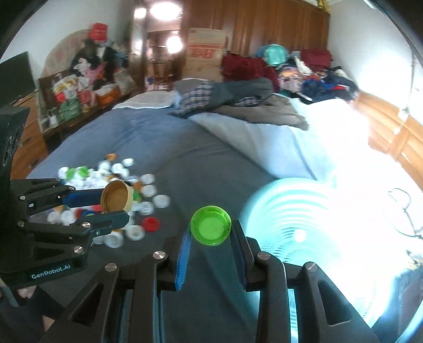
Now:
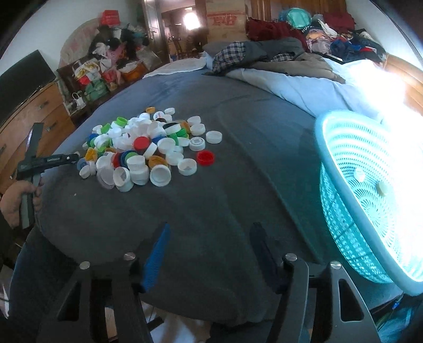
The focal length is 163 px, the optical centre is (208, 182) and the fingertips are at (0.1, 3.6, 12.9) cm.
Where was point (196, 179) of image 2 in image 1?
[141, 244]
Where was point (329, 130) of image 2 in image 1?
[267, 202]
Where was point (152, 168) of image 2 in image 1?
[106, 233]
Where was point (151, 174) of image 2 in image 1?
[105, 238]
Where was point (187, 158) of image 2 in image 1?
[135, 225]
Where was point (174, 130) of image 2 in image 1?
[127, 193]
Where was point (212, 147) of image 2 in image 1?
[160, 212]
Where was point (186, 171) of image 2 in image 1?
[134, 236]
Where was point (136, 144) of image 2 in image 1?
[93, 206]
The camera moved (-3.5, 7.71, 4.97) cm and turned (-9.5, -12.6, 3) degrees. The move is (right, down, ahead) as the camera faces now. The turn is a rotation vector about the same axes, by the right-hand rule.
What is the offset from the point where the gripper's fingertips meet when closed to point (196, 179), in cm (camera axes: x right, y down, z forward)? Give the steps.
In image 1: (141, 244)
Lens distortion: too large to triangulate
Depth by eye ≈ 25.4 cm
Right of the camera = (x − centre x) × depth / focal length = (196 − 208) × 25.4 / 163 = -1.9 cm
Down from the camera = (y − centre y) × depth / focal length = (179 − 182) × 25.4 / 163 = -0.5 cm
From the fingertips = (right, down, depth) − fingertips = (-1.9, -0.5, 25.4) − (0.1, 3.6, 12.9) = (-2.0, -4.1, 12.5) cm
Is that point where the fingertips would close? no
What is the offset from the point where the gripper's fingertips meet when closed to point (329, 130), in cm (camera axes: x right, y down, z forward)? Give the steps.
In image 1: (267, 202)
Lens distortion: too large to triangulate
Depth by eye ≈ 20.2 cm
Right of the camera ≈ 19.8 cm
Down from the camera ≈ -8.6 cm
From the fingertips = (right, down, depth) − fingertips = (19.8, -8.6, 20.2) − (0.1, 3.6, 12.9) = (19.7, -12.2, 7.3) cm
Is that point where the fingertips would close? no
